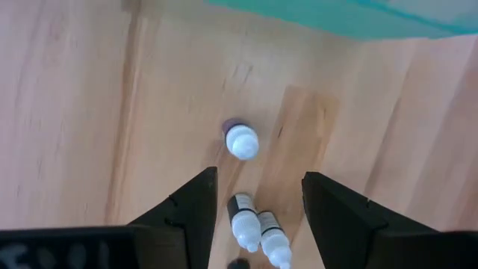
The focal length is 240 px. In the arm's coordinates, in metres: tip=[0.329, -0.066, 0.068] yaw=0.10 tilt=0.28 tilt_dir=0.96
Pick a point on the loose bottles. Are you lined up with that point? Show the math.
Loose bottles: pixel (243, 215)
Spot straight below the gripper: (239, 151)
Gap right in the image ≈ -0.002 m
Gap up in the image ≈ -0.035 m
Image right, in the arm's axes = (cos(yaw), sin(yaw)) = (cos(0.10), sin(0.10)) = (0.995, 0.100)
Image up, in the arm's axes = (-sin(yaw), cos(yaw)) = (-0.100, 0.995)
Move = gap right · image right + gap up · image up = -0.002 · (0.995, 0.100) + (-0.035) · (-0.100, 0.995) = (0.002, -0.035) m
Target = tip + move = (0.329, -0.066) + (0.002, -0.035) = (0.331, -0.101) m
Length of the move = √(0.002² + (-0.035)²) = 0.035 m
Lined up (within 0.02 m)? 0.035 ≥ 0.02, so no
